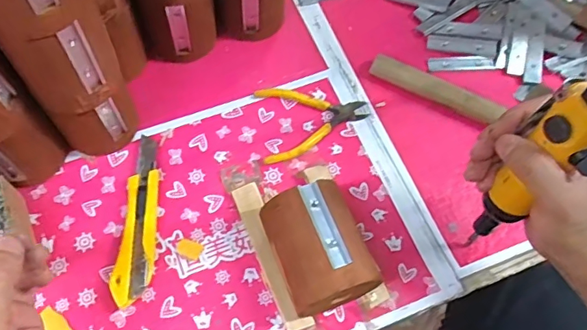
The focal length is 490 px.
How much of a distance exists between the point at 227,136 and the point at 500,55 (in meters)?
0.333

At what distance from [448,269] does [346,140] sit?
0.169 meters

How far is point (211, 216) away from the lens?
0.502 meters

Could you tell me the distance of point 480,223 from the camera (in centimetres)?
45.5

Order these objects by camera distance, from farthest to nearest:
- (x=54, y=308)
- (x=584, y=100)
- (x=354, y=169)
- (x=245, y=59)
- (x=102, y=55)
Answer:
1. (x=245, y=59)
2. (x=354, y=169)
3. (x=54, y=308)
4. (x=102, y=55)
5. (x=584, y=100)

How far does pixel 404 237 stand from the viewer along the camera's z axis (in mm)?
498

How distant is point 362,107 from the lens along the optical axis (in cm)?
54.9

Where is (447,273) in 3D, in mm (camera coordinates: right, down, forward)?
(148, 104, 480)

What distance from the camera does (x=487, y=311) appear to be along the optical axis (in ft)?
1.865

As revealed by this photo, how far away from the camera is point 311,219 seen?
42.4 centimetres

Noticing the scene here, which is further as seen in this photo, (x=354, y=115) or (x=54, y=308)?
(x=354, y=115)

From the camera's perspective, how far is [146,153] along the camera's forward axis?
515 mm

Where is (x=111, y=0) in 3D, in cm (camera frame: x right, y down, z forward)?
(-16.9, -15.3, 45.6)

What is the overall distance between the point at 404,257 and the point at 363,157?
115mm

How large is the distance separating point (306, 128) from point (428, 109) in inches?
5.45

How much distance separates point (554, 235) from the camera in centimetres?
35.9

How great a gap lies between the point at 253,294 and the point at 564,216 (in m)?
0.271

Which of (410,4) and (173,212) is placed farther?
(410,4)

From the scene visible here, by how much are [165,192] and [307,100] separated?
184 mm

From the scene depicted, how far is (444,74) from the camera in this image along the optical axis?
59.2 centimetres

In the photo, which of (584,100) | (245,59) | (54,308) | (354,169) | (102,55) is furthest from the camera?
(245,59)

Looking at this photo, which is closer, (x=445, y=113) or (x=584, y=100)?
(x=584, y=100)

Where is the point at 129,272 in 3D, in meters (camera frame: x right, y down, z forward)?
(-0.152, 0.100, 0.455)
